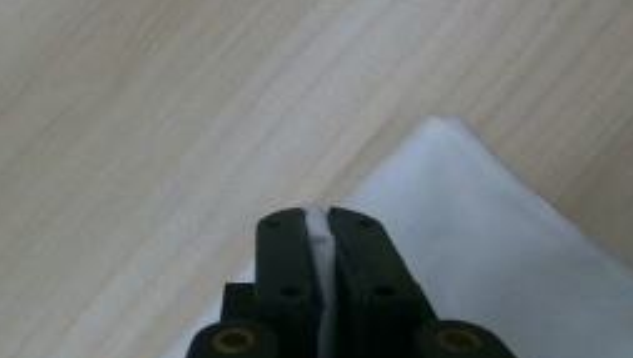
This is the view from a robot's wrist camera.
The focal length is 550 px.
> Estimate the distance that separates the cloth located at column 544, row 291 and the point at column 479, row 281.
around 20 millimetres
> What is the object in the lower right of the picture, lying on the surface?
A folded white cloth
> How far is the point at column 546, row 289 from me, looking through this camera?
around 175 millimetres
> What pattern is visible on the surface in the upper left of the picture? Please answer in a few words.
Diagonal wood grain
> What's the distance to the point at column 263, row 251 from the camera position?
around 91 millimetres
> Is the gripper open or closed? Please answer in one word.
Closed
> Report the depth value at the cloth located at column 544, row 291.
around 175 millimetres
